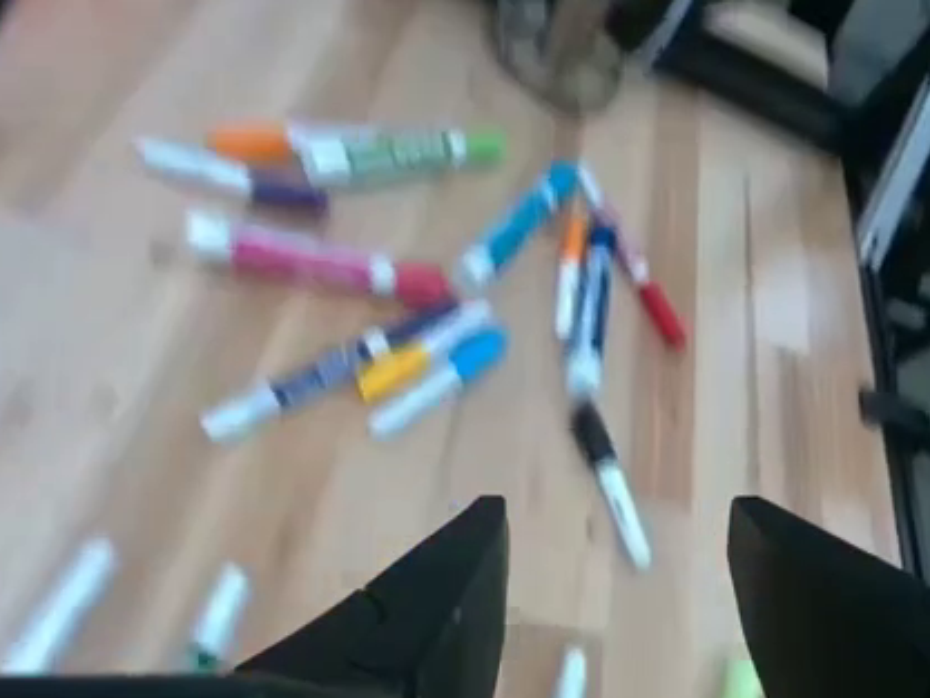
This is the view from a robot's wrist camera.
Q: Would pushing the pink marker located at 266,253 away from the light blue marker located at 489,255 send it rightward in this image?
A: no
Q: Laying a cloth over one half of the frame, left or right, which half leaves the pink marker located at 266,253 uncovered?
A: right
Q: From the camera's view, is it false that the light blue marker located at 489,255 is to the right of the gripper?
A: yes
